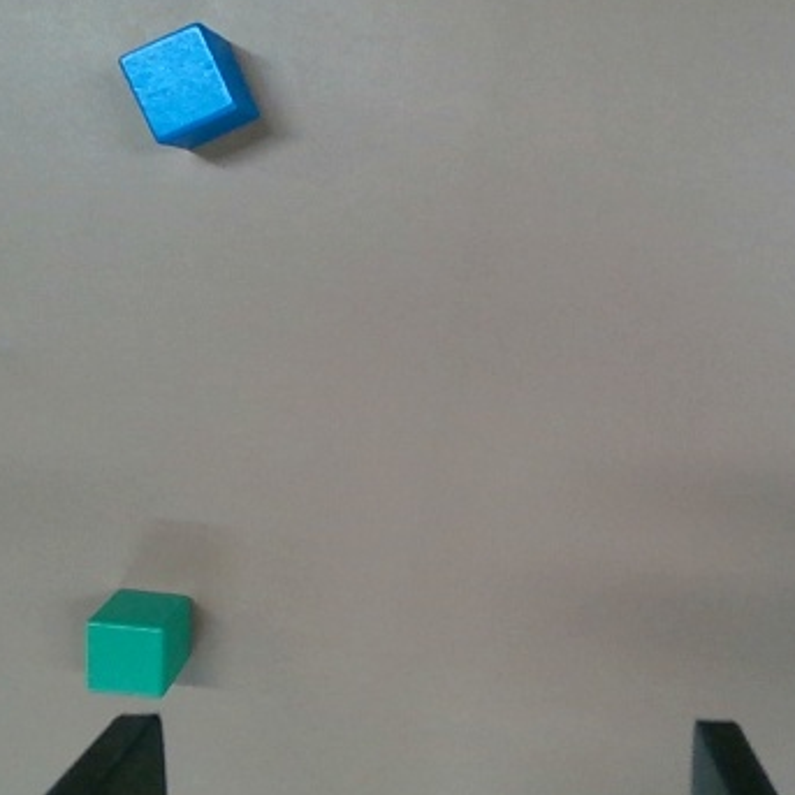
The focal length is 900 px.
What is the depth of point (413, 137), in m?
0.536
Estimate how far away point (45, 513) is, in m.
0.591
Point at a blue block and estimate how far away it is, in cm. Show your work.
Pixel: (191, 89)
Endpoints: (142, 108), (237, 65)
Apparent size = sqrt((237 - 142)**2 + (108 - 65)**2) = 104 px
Physical size ~ 5.7 cm
Distance from the camera = focal length * physical size / apparent size = 900 * 5.7 / 104 = 49.3 cm
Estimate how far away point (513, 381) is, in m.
0.571
